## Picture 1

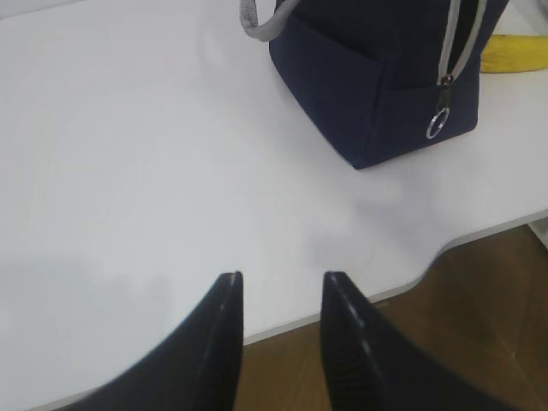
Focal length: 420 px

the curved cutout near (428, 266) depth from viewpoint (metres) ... 0.36
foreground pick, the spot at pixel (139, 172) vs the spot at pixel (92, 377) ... spot at pixel (92, 377)
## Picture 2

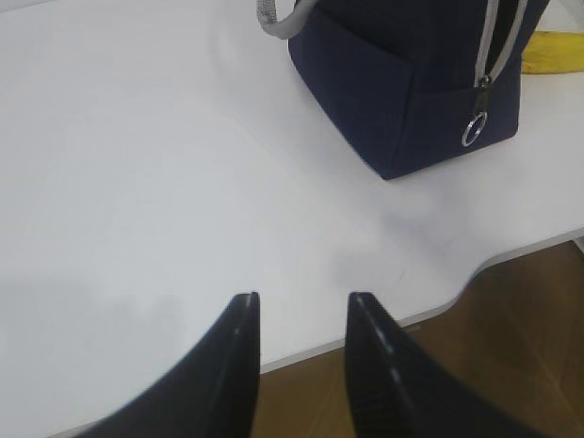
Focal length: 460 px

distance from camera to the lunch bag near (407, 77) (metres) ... 0.33
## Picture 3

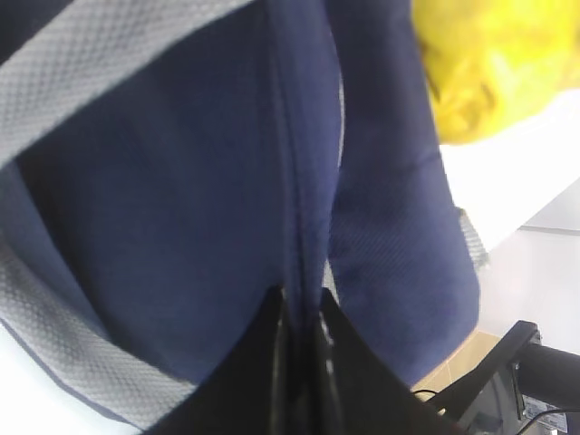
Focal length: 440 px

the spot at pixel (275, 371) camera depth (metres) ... 0.08
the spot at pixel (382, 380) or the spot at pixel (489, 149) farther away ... spot at pixel (489, 149)
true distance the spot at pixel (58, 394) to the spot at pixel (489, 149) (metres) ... 0.48
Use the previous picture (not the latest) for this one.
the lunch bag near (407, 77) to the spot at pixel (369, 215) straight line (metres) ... 0.12
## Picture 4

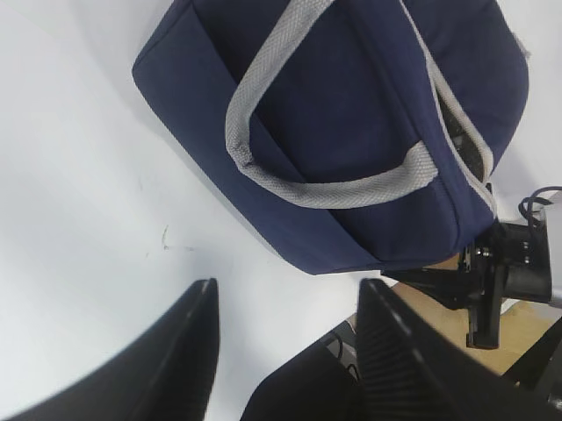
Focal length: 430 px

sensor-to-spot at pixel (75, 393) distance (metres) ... 0.07
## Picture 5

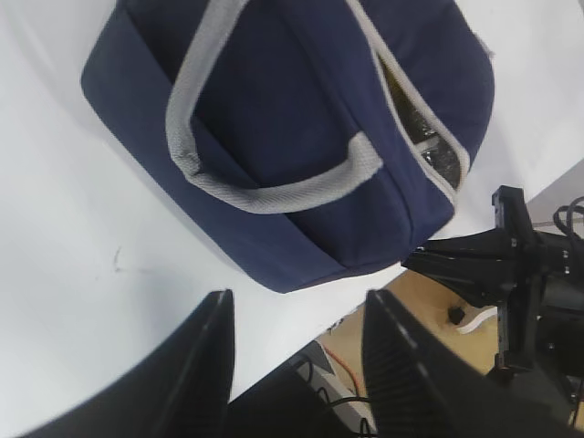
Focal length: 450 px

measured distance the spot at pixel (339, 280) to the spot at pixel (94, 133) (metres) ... 0.26
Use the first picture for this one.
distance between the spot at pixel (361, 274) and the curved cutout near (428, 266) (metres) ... 0.06
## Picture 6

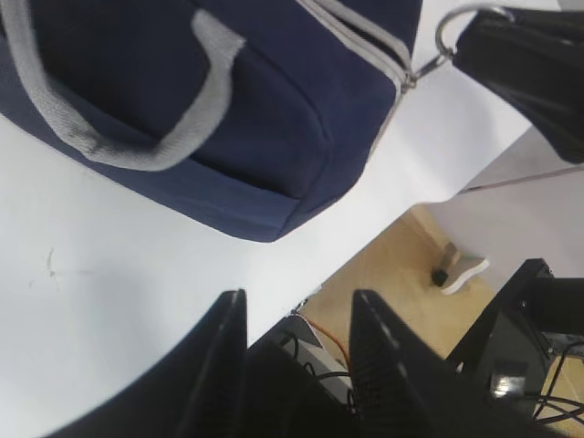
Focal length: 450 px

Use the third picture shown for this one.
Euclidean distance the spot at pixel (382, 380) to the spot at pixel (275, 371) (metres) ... 0.02
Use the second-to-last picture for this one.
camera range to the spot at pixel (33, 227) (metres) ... 0.34
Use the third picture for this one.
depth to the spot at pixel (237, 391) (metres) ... 0.07
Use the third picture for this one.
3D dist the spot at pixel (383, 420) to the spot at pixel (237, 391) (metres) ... 0.02
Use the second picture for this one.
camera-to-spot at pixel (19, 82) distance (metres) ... 0.55
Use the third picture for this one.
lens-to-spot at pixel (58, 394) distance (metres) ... 0.25
